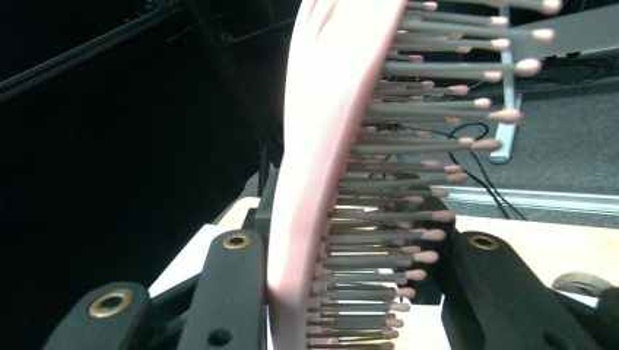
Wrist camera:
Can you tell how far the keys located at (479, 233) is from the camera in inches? No keys in view
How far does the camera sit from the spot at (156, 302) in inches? 2.4
